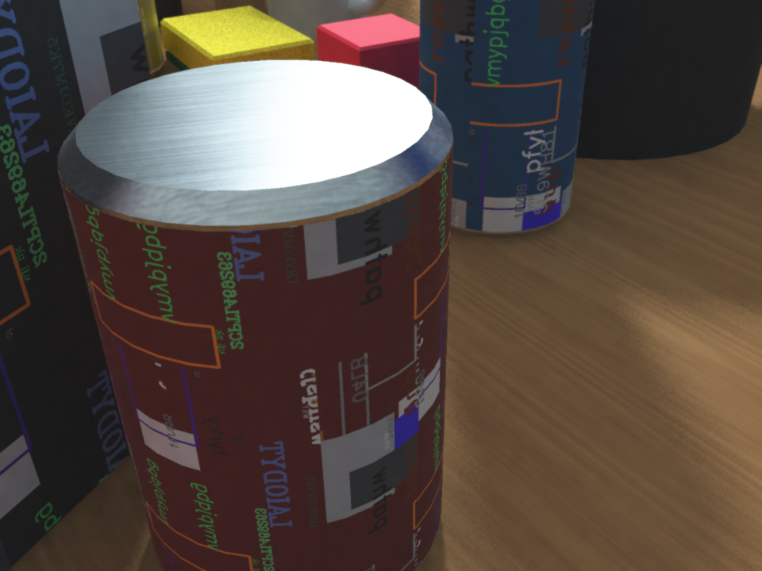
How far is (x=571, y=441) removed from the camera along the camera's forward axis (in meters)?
0.23

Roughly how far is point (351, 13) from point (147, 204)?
492 mm

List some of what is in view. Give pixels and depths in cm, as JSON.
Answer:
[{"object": "can", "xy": [273, 308], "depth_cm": 13.3}]

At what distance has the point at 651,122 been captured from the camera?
15.18 inches

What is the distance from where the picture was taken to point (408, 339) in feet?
0.50

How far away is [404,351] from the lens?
0.15 m

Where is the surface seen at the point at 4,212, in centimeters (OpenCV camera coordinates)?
(-8.0, -1.5, 17.2)

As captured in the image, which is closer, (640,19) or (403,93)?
(403,93)

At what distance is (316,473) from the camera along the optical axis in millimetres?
154

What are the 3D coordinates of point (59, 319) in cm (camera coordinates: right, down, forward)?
(-7.7, 0.8, 19.4)

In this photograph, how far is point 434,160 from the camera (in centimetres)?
14.1

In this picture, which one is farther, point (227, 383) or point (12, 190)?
point (12, 190)

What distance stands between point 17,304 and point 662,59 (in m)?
0.30

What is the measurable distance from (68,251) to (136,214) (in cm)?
7.4

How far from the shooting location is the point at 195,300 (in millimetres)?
132

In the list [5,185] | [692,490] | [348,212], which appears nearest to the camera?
[348,212]

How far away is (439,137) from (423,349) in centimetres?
4.1

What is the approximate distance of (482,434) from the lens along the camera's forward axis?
23.6cm
